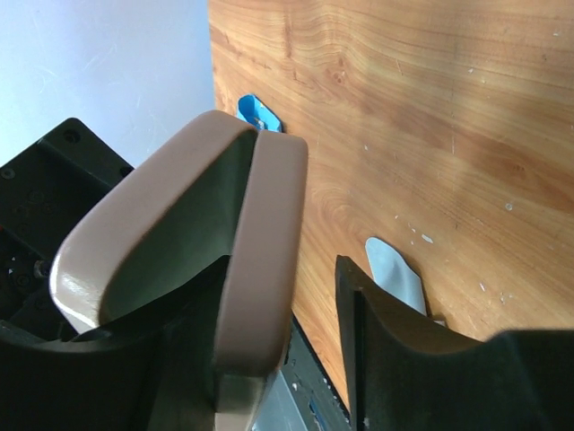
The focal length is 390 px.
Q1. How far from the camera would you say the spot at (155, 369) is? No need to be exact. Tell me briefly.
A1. That's 7 centimetres.

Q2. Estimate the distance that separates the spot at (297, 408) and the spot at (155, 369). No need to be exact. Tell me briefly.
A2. About 47 centimetres apart.

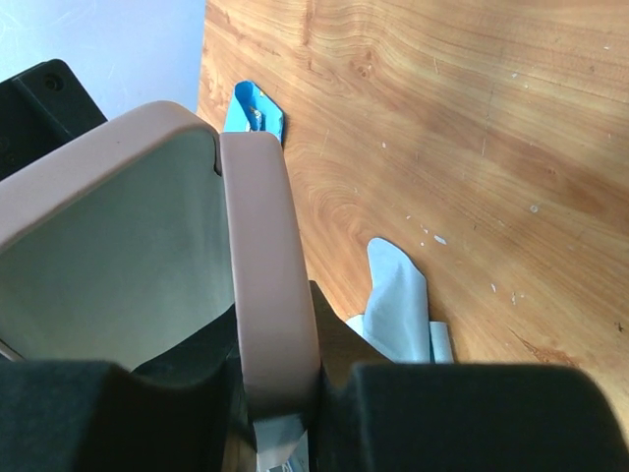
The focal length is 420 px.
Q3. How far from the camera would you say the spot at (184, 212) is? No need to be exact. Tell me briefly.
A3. That's 11 centimetres.

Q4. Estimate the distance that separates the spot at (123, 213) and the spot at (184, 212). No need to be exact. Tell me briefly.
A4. About 2 centimetres apart.

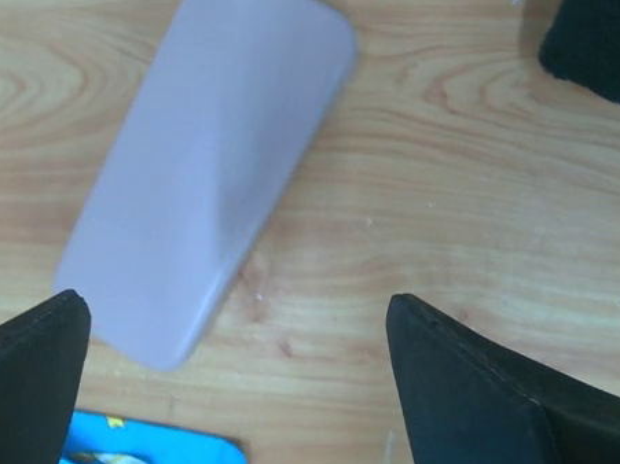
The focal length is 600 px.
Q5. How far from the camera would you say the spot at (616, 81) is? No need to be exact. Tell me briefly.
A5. That's 21 centimetres.

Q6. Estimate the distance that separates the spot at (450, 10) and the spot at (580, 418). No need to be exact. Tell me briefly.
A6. About 20 centimetres apart.

